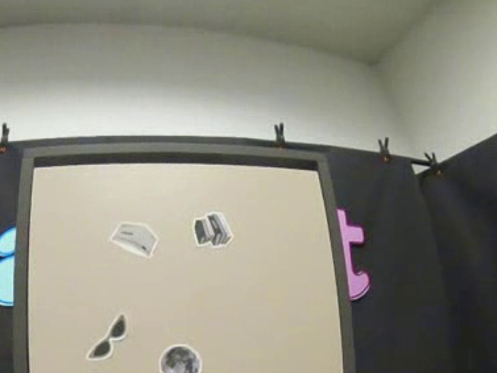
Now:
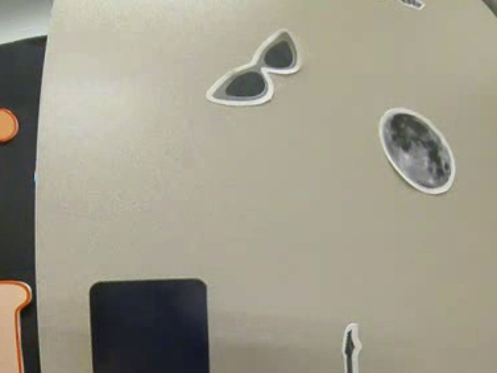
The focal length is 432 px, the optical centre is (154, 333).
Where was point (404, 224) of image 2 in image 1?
out of view
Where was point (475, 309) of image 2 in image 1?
out of view
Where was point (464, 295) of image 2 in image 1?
out of view
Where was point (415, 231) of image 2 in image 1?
out of view
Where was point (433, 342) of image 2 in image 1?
out of view
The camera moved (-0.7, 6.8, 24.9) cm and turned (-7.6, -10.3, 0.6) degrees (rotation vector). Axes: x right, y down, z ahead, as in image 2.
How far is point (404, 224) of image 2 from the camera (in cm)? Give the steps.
Match in image 1: out of view, so can't triangulate
Estimated depth ≈ 16.3 cm
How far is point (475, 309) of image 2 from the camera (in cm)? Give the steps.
Match in image 1: out of view, so can't triangulate
Estimated depth ≈ 16.7 cm
